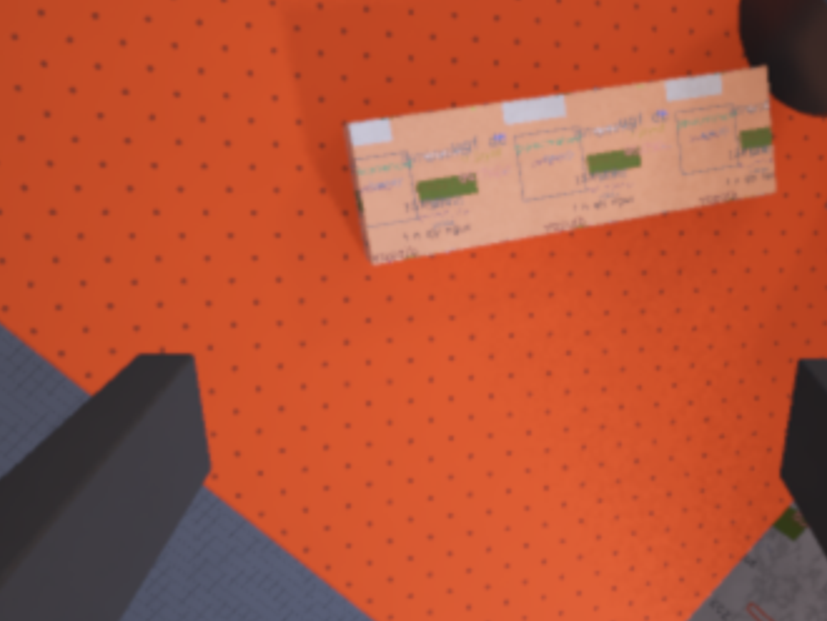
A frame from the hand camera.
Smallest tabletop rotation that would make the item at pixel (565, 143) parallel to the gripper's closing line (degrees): 9 degrees
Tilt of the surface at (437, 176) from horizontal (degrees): 0 degrees
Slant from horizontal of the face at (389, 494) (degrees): 0 degrees
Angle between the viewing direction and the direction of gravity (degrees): 14 degrees
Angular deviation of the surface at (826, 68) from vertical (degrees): 0 degrees
